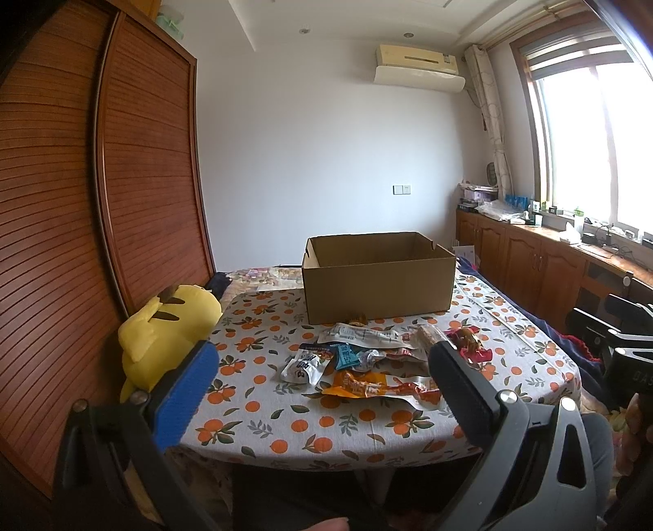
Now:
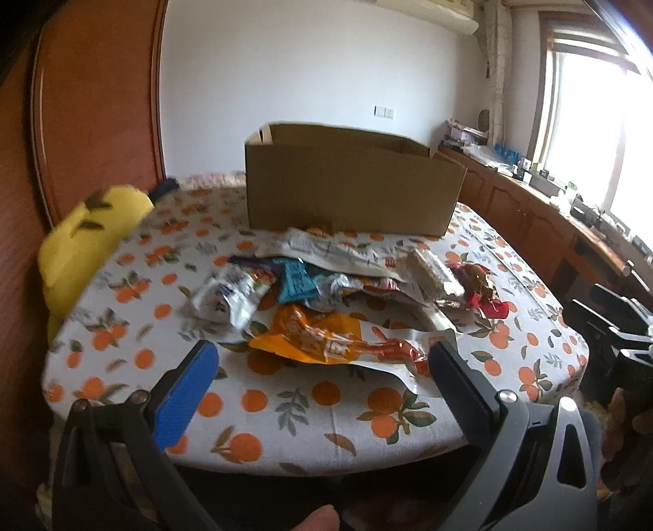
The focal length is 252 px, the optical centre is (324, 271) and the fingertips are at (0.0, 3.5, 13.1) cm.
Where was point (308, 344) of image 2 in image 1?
[355, 389]
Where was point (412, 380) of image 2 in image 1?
[417, 403]
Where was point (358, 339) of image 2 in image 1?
[384, 384]
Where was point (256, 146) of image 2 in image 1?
[309, 269]
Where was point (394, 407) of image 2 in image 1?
[407, 419]
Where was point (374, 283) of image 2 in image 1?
[394, 352]
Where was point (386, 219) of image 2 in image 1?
[404, 306]
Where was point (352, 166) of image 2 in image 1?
[375, 277]
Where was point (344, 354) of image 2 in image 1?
[376, 393]
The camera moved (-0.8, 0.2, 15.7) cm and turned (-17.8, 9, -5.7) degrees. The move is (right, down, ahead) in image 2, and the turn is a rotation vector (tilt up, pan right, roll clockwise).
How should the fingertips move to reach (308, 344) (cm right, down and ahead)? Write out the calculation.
Same point in image 1: (355, 389)
Lens distortion: too large to triangulate
Depth by eye: about 18.4 cm
Right of the camera: about -1.3 cm
Down from the camera: about 5.5 cm
Offset = (right, down, depth) - fingertips = (-1.3, 5.5, 18.4) - (0.0, 3.5, 13.1) = (-1.3, 2.0, 5.3) cm
Between the fingers? no
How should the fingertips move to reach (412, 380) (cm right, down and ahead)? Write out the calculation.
Same point in image 1: (417, 403)
Lens distortion: too large to triangulate
Depth by eye: about 16.8 cm
Right of the camera: about 6.6 cm
Down from the camera: about 8.2 cm
Offset = (right, down, depth) - fingertips = (6.6, 8.2, 16.8) - (0.0, 3.5, 13.1) = (6.6, 4.7, 3.7) cm
Between the fingers? no
